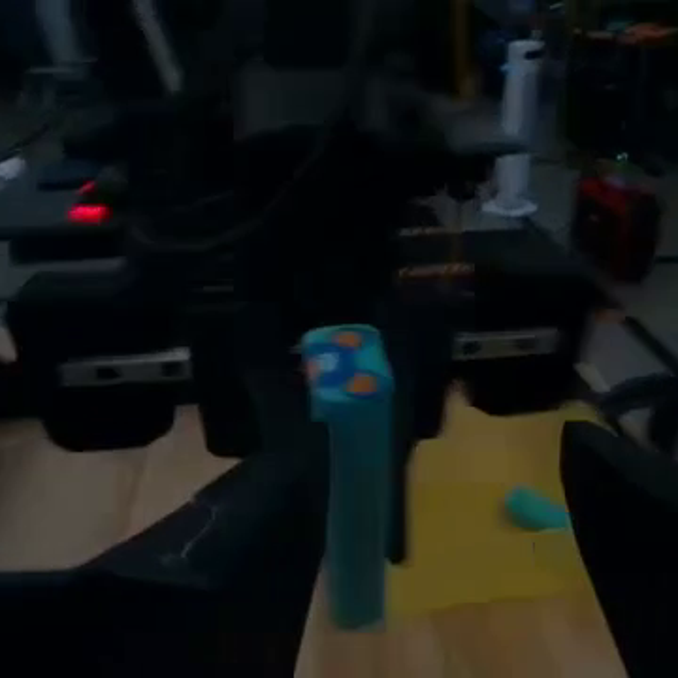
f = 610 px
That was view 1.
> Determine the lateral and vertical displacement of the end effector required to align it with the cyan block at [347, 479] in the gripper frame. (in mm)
left: 20; down: 18
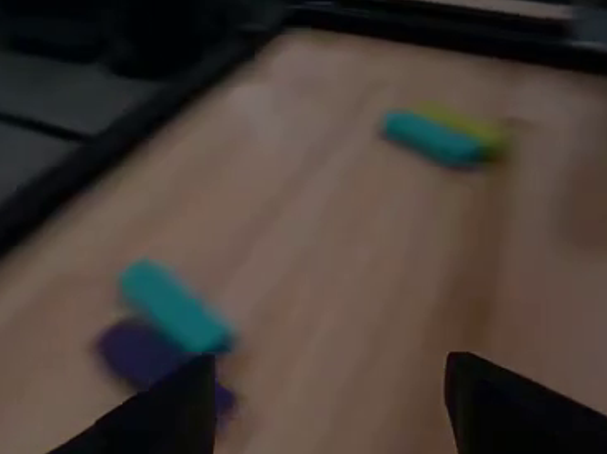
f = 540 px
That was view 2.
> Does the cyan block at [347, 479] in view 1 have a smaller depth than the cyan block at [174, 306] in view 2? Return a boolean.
True
